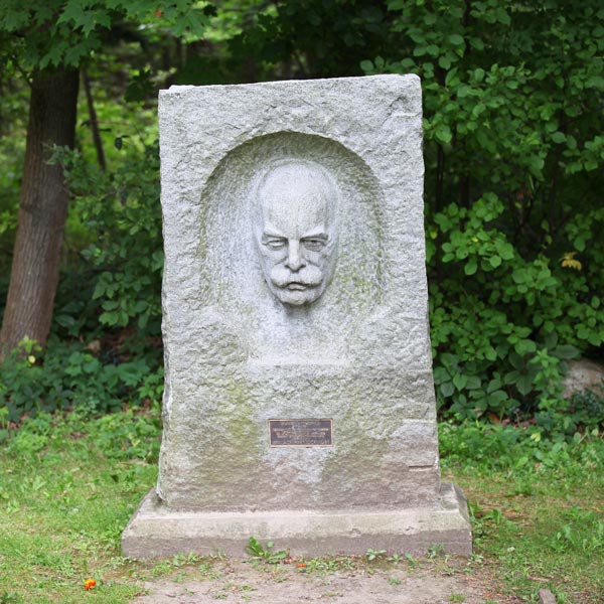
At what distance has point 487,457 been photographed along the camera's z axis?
16.9 ft

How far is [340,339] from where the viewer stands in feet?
12.8

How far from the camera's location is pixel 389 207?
3783 mm

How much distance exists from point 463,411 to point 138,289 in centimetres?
217

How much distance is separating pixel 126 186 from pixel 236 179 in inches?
92.9

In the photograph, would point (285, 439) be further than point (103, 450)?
No

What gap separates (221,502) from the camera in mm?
3930

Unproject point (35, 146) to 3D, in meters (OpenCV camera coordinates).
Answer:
(-1.84, -1.07, 6.55)

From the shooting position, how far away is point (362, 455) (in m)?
3.88

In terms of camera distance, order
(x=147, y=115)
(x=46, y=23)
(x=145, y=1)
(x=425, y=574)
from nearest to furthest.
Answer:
(x=425, y=574) → (x=145, y=1) → (x=46, y=23) → (x=147, y=115)

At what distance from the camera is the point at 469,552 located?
3834 millimetres

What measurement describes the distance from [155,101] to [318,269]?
5.82m

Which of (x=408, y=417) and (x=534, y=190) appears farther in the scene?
(x=534, y=190)

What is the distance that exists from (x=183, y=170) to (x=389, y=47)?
291cm

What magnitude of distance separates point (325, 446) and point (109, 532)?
105 centimetres

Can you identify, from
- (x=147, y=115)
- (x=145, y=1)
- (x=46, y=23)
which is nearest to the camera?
(x=145, y=1)

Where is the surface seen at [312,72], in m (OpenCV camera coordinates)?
(0.07, -1.60, 6.62)

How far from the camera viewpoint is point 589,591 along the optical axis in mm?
3502

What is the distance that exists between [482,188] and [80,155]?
8.98 ft

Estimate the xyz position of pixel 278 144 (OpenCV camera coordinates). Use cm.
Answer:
(-10, -63, 382)

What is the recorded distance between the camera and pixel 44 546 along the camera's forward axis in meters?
4.02

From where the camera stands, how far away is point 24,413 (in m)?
6.14

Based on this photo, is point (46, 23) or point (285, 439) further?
point (46, 23)
